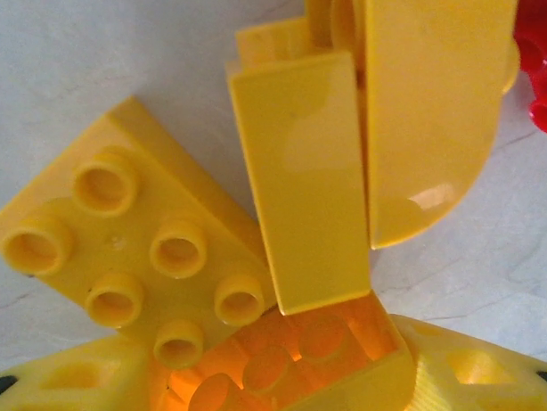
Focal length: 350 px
How far back from the lens is the spot at pixel x=525, y=110? Measure in m. -> 0.083
How far back from the lens is the yellow brick at x=285, y=355? Measure in m. -> 0.067
How far back from the lens is the spot at pixel x=163, y=403? Measure in m. -> 0.074
How far back from the lens is the spot at pixel x=293, y=336? Measure in m. -> 0.072
How far back from the lens is the spot at pixel x=355, y=53? Measure in m. -> 0.044
How far back from the lens is the spot at pixel x=339, y=60? Measure in m. -> 0.042
Would you say the spot at pixel x=390, y=386 lies more than 0.13 m from where the camera is? -> No.
